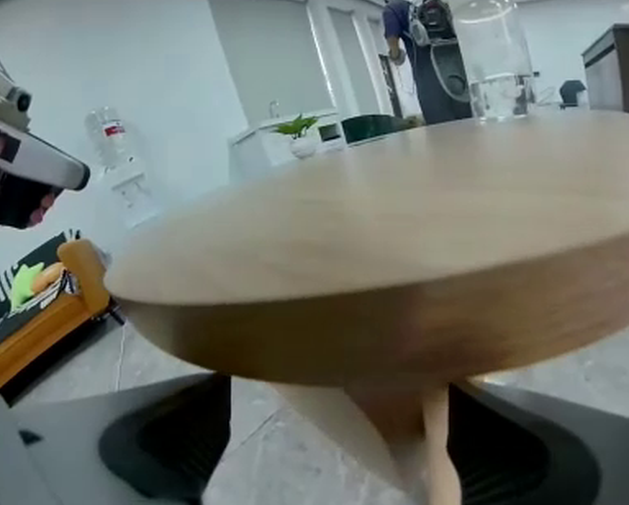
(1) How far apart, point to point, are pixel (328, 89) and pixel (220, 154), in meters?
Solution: 1.90
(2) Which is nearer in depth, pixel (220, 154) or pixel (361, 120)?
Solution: pixel (220, 154)
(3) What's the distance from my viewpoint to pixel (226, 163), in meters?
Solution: 2.09
